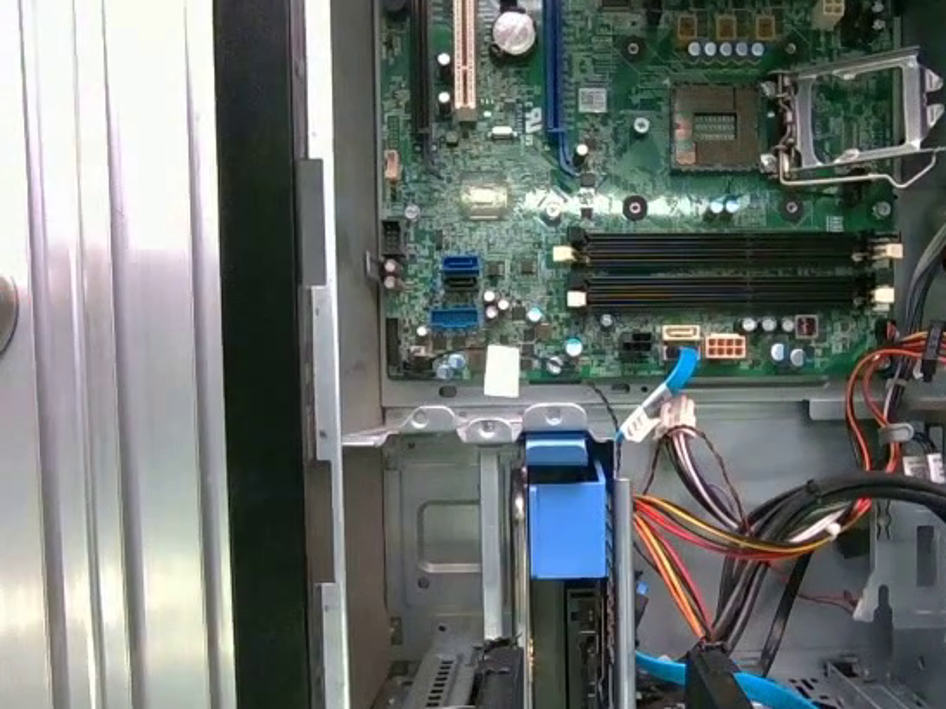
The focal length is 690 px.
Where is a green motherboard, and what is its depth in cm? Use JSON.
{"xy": [585, 215], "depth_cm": 32.0}
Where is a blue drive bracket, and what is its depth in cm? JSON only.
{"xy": [566, 483], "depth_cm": 18.7}
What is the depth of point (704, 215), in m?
0.321
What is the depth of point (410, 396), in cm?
32.6
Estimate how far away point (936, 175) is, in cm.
32.1
